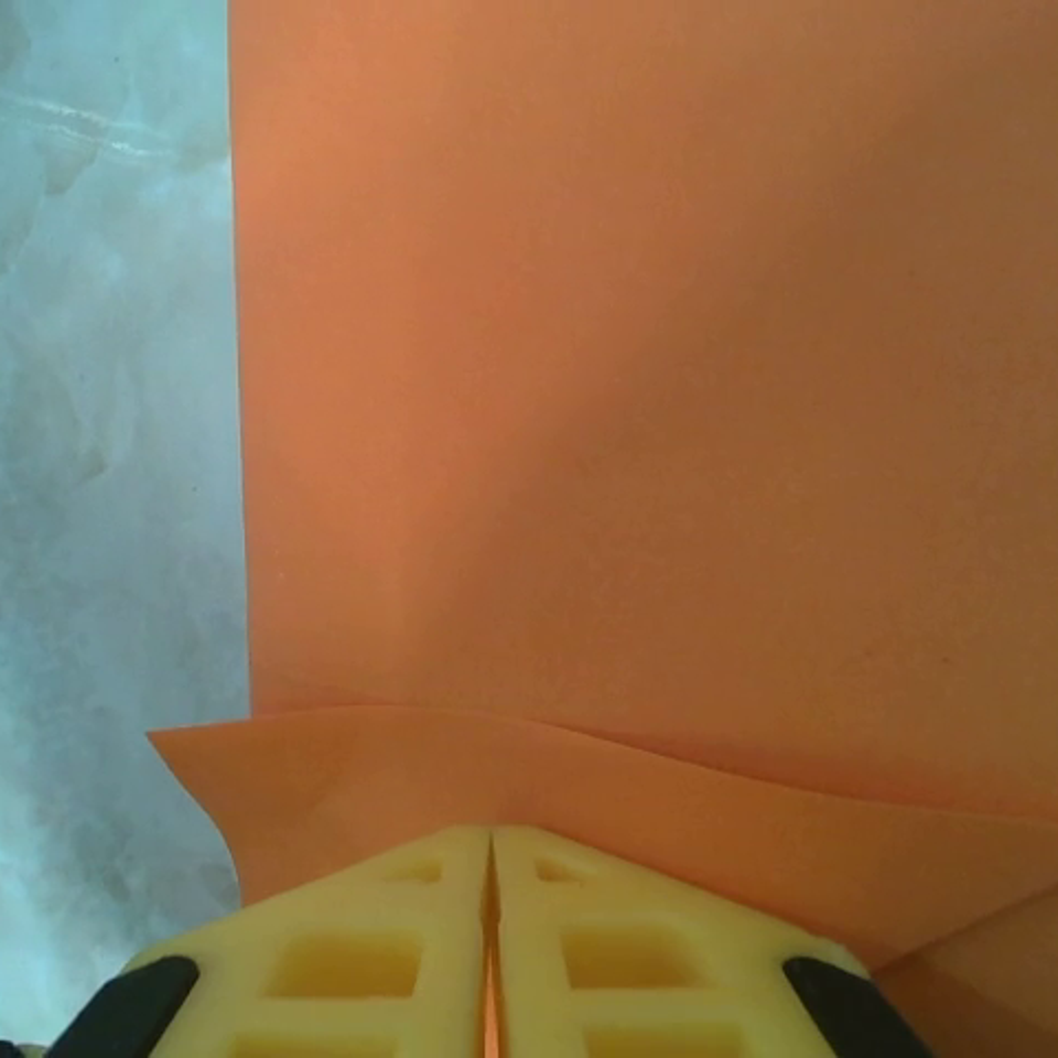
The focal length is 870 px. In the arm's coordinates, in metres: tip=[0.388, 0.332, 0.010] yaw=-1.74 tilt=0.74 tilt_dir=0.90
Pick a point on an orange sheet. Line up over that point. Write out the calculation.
Orange sheet: pixel (719, 362)
Where the gripper would land: (511, 857)
Gap right in the image ≈ 0.024 m
Gap up in the image ≈ 0.052 m
Image right, in the arm's axes = (cos(yaw), sin(yaw)) = (cos(-1.74), sin(-1.74)) = (-0.168, -0.986)
Image up, in the arm's axes = (-sin(yaw), cos(yaw)) = (0.986, -0.168)
Move = gap right × image right + gap up × image up = 0.024 × (-0.168, -0.986) + 0.052 × (0.986, -0.168) = (0.047, -0.032) m
New position = tip + move = (0.388, 0.332) + (0.047, -0.032) = (0.435, 0.300) m
Distance to move = √(0.047² + (-0.032)²) = 0.057 m
Already lined up (within 0.02 m)? 0.057 ≥ 0.02, so no
